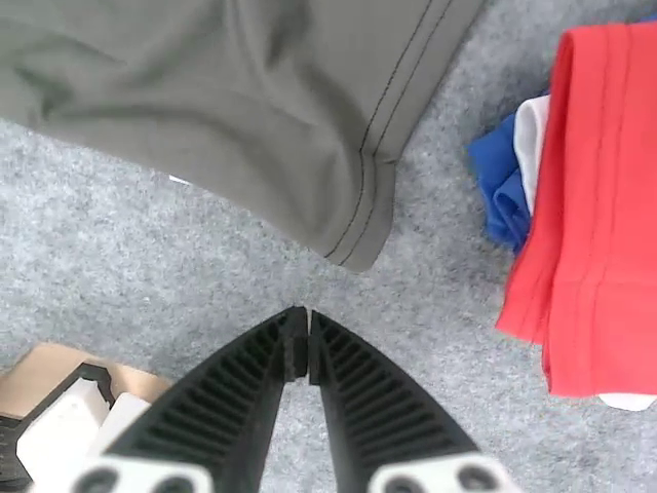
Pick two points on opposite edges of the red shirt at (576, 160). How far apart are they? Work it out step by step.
Real span ≈ 14.8 cm
Edge pixels: (576, 28), (576, 396)
Span in the image = 396 - 28 = 368 px
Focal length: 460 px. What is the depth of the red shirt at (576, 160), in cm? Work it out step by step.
Depth = focal length * real span / span in the image = 460 * 14.8 / 368 = 18.5 cm
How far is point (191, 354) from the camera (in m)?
0.245
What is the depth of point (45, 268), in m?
0.228
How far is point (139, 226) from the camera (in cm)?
22.1
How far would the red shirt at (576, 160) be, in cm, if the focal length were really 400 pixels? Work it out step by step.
Depth = focal length * real span / span in the image = 400 * 14.8 / 368 = 16.1 cm
